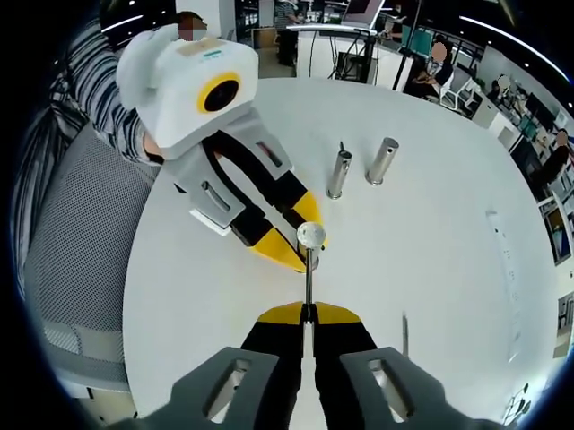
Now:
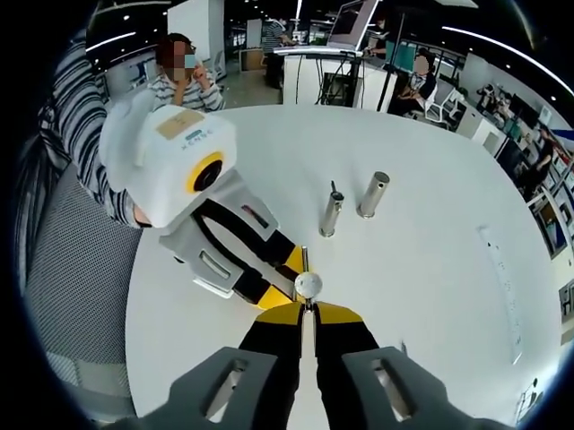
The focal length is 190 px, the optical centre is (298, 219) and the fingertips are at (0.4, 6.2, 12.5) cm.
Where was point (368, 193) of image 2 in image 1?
[376, 161]
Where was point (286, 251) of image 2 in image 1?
[296, 195]
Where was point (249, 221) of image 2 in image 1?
[262, 158]
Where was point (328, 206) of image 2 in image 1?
[336, 166]
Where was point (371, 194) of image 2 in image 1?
[380, 161]
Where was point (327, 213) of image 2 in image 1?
[335, 174]
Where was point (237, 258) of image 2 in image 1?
[241, 192]
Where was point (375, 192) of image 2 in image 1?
[384, 159]
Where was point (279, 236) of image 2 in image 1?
[291, 177]
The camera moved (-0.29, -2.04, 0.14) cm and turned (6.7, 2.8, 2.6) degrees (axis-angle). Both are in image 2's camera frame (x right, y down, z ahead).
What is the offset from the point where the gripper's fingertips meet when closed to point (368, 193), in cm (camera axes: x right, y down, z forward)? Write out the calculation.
In image 1: (376, 161)
Lens distortion: too large to triangulate
Depth ≈ 21.1 cm
Right of the camera ≈ 8.1 cm
Down from the camera ≈ -3.0 cm
From the fingertips = (right, down, depth) − fingertips = (8.1, -3.0, 21.1) − (0.4, 6.2, 12.5) = (7.7, -9.2, 8.6) cm
Between the fingers? no
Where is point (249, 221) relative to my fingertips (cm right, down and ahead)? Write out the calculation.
In image 1: (262, 158)
Lens distortion: too large to triangulate
Depth ≈ 14.5 cm
Right of the camera = (x − centre x) × depth / focal length = (249 − 298) × 14.5 / 190 = -3.7 cm
Down from the camera = (y − centre y) × depth / focal length = (221 − 219) × 14.5 / 190 = 0.2 cm
From the fingertips = (right, down, depth) − fingertips = (-3.7, 0.2, 14.5) − (0.4, 6.2, 12.5) = (-4.1, -6.0, 2.0) cm
Between the fingers? no
